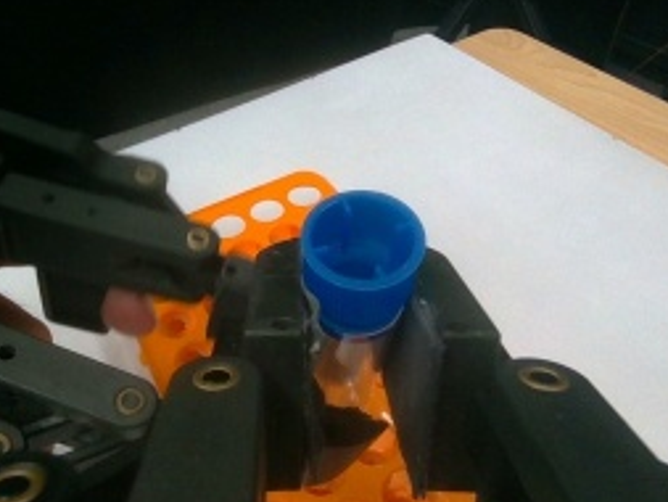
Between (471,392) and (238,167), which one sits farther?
(238,167)

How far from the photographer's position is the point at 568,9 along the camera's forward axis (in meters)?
1.405

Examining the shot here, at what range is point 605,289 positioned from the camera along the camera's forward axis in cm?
32.5

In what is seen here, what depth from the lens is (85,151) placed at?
14.2 centimetres

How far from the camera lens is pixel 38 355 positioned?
0.359 ft

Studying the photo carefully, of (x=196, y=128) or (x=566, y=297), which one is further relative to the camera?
(x=196, y=128)

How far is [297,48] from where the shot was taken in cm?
119.6

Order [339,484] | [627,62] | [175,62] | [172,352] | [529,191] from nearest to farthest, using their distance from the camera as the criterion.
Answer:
1. [339,484]
2. [172,352]
3. [529,191]
4. [175,62]
5. [627,62]

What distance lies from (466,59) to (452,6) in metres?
1.086

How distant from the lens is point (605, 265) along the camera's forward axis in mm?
337

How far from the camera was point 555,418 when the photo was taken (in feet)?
0.208

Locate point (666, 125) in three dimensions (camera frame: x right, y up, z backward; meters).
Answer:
(0.255, 0.096, -0.461)

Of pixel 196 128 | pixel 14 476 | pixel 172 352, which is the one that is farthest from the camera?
pixel 196 128

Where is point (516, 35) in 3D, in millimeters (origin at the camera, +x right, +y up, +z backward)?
(175, 208, -570)

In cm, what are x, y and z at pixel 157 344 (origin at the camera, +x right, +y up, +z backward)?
(-7.7, -4.1, -24.4)

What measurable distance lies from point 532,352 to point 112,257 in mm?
228

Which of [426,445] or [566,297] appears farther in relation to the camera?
[566,297]

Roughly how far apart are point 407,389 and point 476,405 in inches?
0.51

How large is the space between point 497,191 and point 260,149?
16.8 centimetres

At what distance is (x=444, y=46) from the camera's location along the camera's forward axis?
51.7 cm

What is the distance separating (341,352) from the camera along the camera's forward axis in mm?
92

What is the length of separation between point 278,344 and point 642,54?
5.172ft

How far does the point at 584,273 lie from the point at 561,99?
215mm
